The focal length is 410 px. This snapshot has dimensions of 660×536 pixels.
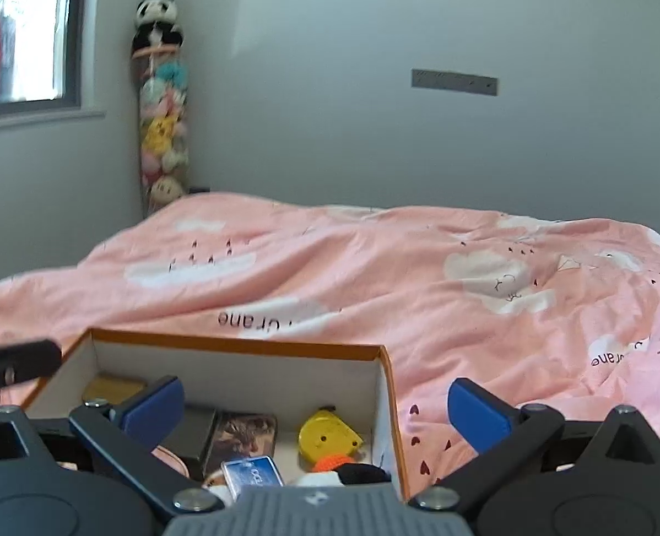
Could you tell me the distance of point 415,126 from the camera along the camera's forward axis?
1951 millimetres

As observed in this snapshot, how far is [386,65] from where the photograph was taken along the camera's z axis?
73.98 inches

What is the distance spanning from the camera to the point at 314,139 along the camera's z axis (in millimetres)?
2067

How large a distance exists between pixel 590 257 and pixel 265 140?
1.703 meters

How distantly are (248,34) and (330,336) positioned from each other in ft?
6.545

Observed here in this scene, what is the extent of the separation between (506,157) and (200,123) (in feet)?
5.382

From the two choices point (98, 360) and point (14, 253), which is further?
point (14, 253)

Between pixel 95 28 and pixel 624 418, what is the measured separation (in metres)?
2.245

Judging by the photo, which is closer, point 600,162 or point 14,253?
point 14,253

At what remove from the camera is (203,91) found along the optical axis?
2070mm

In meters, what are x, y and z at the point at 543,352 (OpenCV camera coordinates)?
(0.309, 0.120, 0.531)

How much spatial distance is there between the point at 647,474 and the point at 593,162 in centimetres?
227.2

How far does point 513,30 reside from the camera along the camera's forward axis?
5.524ft

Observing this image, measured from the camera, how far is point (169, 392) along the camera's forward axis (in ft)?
0.375

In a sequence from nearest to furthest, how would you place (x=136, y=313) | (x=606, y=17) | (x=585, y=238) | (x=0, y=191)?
(x=136, y=313) < (x=585, y=238) < (x=0, y=191) < (x=606, y=17)

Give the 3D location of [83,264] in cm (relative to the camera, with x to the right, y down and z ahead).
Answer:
(-51.0, -1.2, 75.0)

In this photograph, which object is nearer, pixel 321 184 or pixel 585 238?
pixel 585 238

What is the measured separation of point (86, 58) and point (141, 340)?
1.928 metres

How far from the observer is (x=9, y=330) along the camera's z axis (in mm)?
462

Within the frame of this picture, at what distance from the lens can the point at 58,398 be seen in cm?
30.4

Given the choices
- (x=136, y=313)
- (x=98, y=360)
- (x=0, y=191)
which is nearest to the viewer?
(x=98, y=360)

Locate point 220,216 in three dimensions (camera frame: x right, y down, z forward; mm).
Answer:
(-281, -133, 1038)

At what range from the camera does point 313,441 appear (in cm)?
36.1
